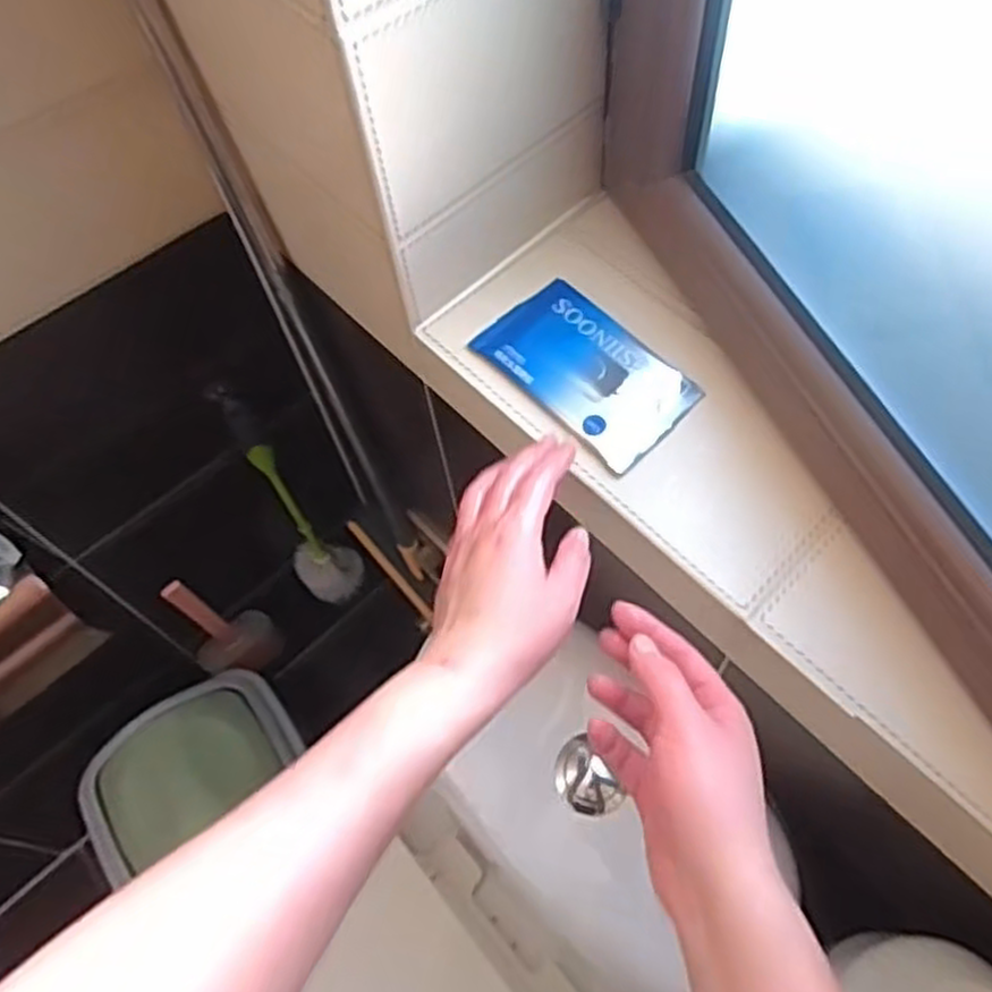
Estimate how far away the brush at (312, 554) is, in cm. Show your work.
Edge pixels: (246, 455), (358, 591)
True size across the line of sight ≈ 23.1 cm
Size in pixels = sqrt((358 - 246)^2 + (591 - 455)^2) = 176 px
Focal length ≈ 850 px
Depth = focal length * true size / size in pixels = 850 * 23.1 / 176 = 111.6 cm
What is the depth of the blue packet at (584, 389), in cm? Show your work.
Edge pixels: (514, 306), (666, 437)
True size across the line of sight ≈ 13.8 cm
Size in pixels = sqrt((666 - 514)^2 + (437 - 306)^2) = 201 px
Depth = focal length * true size / size in pixels = 850 * 13.8 / 201 = 58.4 cm
